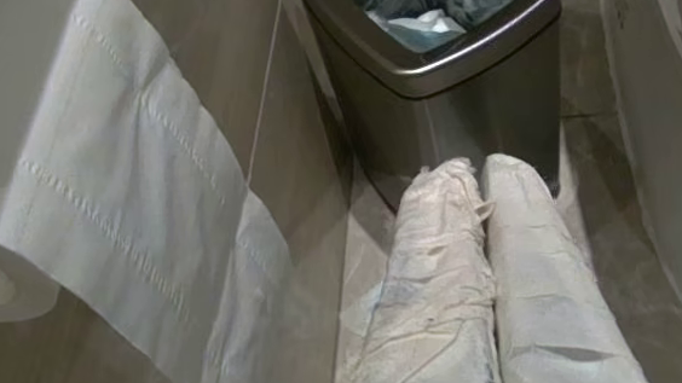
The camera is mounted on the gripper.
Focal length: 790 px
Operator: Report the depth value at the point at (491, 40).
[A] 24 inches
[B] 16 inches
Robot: A
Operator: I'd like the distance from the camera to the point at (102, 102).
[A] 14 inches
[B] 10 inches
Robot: B
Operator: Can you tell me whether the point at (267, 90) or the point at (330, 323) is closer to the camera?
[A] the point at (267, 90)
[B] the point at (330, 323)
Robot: A
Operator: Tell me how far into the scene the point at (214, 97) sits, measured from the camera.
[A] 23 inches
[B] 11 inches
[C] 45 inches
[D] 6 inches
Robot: A
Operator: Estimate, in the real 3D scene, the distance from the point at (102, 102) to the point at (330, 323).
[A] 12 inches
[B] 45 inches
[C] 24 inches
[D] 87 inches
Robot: C
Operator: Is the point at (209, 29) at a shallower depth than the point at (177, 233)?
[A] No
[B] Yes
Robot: A
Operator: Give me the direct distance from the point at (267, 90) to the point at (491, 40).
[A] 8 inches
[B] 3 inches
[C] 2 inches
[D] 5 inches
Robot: A
